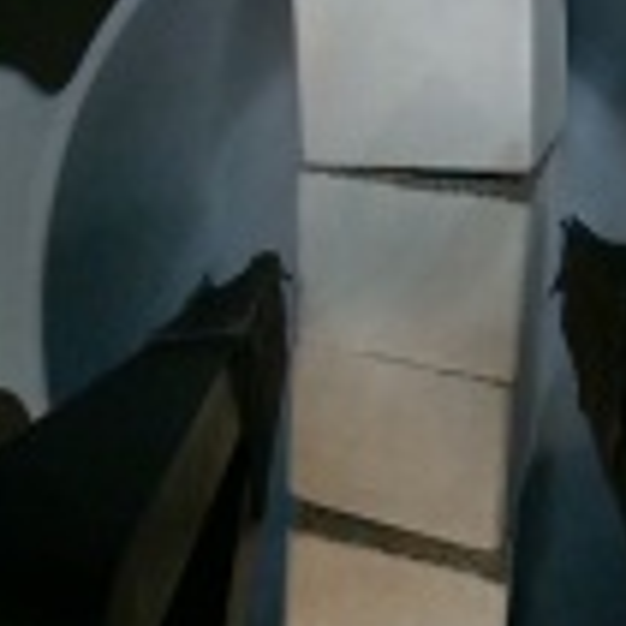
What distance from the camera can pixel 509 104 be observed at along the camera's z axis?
138 millimetres

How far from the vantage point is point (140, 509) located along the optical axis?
0.08 metres

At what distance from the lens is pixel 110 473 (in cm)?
8.9

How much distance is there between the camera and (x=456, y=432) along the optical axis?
0.476 ft

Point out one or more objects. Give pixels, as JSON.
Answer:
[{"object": "bowl", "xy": [92, 74]}, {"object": "white segmented bar", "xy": [426, 313]}]

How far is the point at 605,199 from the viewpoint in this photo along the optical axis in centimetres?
17.7

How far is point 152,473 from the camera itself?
3.49 inches

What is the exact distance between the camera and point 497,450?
0.14 meters

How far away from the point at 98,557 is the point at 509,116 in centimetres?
8.5

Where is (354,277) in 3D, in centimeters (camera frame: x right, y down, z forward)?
(0.7, -0.4, 14.6)

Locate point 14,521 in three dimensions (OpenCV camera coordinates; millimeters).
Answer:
(-25, 13, 83)

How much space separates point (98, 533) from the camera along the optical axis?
0.08 m
